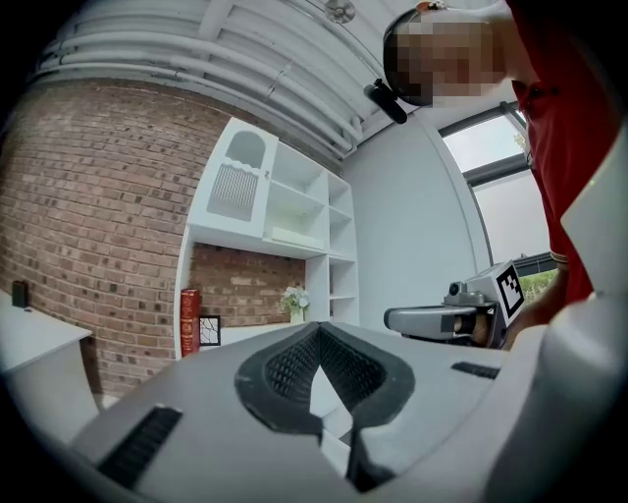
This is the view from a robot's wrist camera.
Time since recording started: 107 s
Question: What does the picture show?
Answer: A fisheye view past a gripper's dark jaws shows a room with a white shelf unit against a wall, and a person standing at the right holding a device.

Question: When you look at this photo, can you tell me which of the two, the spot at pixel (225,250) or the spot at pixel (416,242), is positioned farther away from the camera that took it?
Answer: spot at pixel (416,242)

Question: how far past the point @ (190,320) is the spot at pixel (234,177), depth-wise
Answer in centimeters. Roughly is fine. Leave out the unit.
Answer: 16

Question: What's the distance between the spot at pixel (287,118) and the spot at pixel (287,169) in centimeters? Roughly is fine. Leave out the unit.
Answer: 66

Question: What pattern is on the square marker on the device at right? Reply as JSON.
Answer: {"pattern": "black and white blocks"}

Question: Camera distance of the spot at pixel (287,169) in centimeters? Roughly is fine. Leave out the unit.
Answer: 102

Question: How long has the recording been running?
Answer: 107 seconds

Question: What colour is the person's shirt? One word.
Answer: Red

